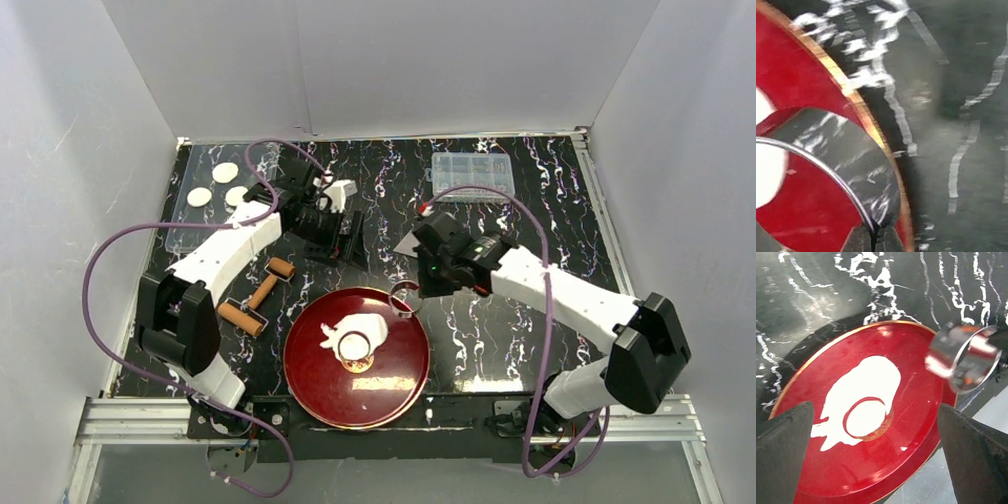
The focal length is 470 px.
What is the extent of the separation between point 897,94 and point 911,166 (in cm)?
4.0

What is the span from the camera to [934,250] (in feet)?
0.87

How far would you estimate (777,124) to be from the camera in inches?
5.77

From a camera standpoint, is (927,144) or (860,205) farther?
(927,144)

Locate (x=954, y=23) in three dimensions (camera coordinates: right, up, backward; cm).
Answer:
(3.4, 4.8, -22.7)

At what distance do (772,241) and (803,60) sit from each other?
0.337 feet

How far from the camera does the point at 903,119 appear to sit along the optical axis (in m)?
0.25

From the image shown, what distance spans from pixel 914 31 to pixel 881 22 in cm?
1.6

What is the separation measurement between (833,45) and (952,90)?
64 mm

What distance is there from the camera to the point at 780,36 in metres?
0.24

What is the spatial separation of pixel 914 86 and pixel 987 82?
3.6 centimetres

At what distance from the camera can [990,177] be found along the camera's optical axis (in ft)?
0.80

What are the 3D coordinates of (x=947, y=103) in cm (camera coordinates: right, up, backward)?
(3.3, 1.1, -23.9)

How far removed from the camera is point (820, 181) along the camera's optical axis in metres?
0.26

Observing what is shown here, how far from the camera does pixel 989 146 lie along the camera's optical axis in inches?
9.45

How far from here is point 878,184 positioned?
0.474 feet

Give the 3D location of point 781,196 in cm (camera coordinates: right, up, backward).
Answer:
(-5.8, -4.1, -27.0)

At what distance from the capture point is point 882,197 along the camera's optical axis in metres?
0.14

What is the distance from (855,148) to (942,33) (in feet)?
0.34

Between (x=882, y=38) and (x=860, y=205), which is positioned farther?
(x=882, y=38)
